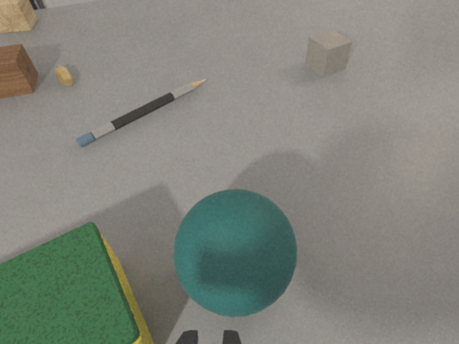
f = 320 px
lateral move to align with the plug: left: 15 centimetres
lateral move to align with the pencil: left: 8 centimetres
lateral move to align with the spot at pixel (x=1, y=273): left: 9 centimetres
